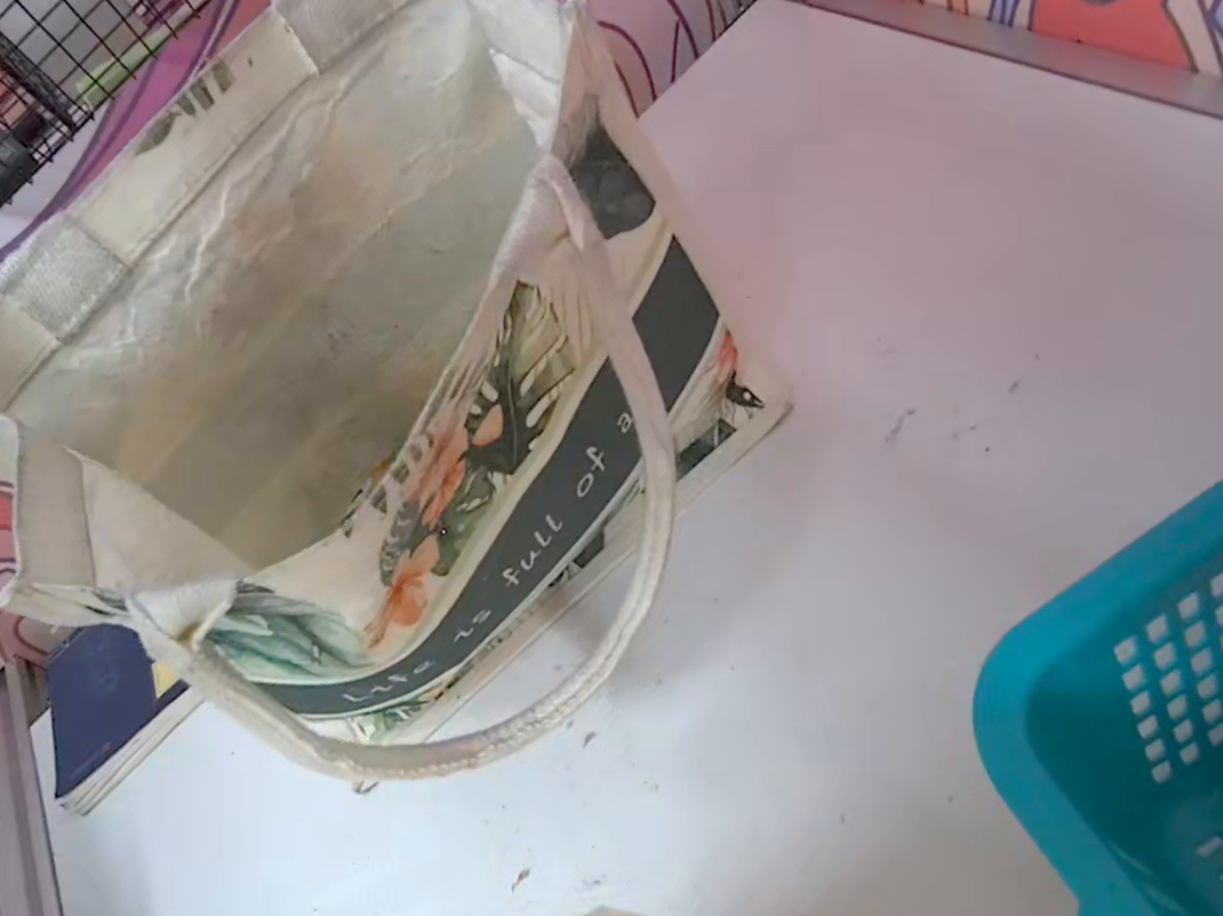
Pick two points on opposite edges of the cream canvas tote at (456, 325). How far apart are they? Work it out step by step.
Real size ≈ 23.3 cm
Endpoints: (143, 638), (644, 138)
Size in pixels = √((644 − 143)² + (638 − 138)²) = 708 px
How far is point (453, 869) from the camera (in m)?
0.43
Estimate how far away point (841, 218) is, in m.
0.53
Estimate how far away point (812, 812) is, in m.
0.37
